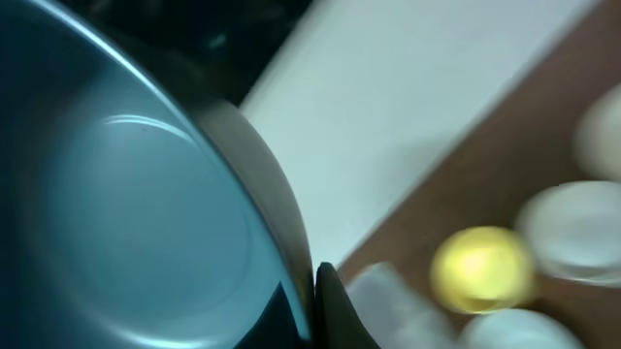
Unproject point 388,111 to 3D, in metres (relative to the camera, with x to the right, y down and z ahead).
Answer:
(0.146, -0.111, 0.569)

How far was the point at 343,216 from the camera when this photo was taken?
0.65m

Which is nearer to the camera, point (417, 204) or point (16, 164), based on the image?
point (16, 164)

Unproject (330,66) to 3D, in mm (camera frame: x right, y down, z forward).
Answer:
(38, -181, 531)

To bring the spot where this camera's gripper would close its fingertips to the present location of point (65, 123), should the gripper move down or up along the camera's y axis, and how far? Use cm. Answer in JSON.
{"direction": "up", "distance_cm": 5.4}

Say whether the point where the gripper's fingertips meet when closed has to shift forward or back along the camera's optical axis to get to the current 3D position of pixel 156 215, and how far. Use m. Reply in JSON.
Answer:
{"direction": "forward", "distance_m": 0.029}

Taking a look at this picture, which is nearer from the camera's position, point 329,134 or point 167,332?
point 167,332

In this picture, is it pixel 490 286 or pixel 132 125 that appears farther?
pixel 490 286

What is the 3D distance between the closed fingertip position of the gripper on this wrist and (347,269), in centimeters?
63.3

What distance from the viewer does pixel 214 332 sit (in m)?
0.13

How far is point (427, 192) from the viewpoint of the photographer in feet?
2.03

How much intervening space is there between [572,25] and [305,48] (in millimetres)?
467

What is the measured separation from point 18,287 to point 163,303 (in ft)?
0.20

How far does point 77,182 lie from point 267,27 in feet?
1.47

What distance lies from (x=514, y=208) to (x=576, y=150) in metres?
0.11

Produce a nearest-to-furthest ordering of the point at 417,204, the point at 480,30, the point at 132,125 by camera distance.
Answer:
the point at 132,125, the point at 480,30, the point at 417,204

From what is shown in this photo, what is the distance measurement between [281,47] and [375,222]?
39.0cm

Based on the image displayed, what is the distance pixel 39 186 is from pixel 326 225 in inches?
21.77

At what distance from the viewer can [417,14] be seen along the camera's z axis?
509mm

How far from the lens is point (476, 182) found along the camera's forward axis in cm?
53.4

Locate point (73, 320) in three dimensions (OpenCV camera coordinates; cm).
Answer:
(-10.2, 6.4, 13.5)

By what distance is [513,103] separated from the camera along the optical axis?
557 millimetres

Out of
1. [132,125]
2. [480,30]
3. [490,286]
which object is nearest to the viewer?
[132,125]

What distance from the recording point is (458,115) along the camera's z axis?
1.926ft

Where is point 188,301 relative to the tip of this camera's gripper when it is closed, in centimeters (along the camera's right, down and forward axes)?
(-4.9, 1.9, 3.6)

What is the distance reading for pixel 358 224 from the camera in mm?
659

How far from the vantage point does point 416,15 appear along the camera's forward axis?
20.09 inches
